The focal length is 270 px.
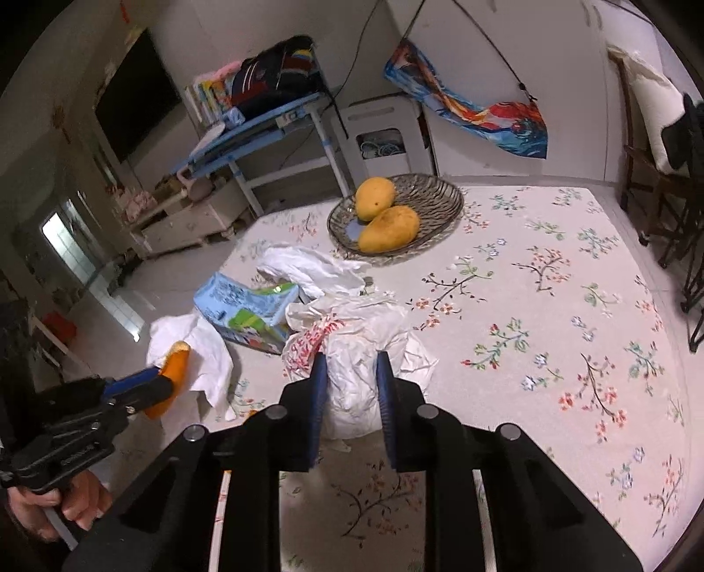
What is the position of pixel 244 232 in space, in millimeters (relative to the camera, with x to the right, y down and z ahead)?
(-624, -369, 1462)

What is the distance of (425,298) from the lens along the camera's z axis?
208 millimetres

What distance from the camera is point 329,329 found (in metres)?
0.128

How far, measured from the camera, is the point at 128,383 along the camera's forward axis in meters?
0.135

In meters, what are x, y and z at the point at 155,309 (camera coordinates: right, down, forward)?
(-1.230, 0.086, 1.374)

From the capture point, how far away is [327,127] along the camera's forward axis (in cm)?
101.2

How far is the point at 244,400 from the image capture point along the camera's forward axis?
0.195 metres

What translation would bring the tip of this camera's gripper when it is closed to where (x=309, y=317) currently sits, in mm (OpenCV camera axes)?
(-25, -24, 22)

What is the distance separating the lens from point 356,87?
97.4 cm

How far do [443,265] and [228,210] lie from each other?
1.497 meters

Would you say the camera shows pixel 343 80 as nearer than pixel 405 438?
No

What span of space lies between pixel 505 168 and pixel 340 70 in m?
0.850

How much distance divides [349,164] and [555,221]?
1049 millimetres

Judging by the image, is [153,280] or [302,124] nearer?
[302,124]

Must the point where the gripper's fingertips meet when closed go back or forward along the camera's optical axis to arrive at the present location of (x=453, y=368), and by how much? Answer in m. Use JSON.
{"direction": "forward", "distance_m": 0.033}

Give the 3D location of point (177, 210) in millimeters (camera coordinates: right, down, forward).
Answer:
(-1153, -562, 1461)

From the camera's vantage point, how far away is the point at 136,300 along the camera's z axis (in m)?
1.632

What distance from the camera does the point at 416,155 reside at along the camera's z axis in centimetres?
97.6

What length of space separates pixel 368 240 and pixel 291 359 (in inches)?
5.90

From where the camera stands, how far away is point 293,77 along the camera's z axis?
27.39 inches

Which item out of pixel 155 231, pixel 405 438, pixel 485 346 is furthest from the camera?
pixel 155 231

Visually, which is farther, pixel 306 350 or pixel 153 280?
pixel 153 280

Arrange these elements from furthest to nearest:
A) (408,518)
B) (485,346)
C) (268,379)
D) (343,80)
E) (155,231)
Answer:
(155,231) > (343,80) > (268,379) > (485,346) > (408,518)

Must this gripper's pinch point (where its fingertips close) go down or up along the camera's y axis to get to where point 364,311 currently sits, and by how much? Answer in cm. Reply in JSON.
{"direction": "up", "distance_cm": 2.8}

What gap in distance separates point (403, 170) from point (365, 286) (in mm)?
979

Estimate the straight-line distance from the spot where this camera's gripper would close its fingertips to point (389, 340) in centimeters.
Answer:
2.2

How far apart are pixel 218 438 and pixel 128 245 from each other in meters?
3.394
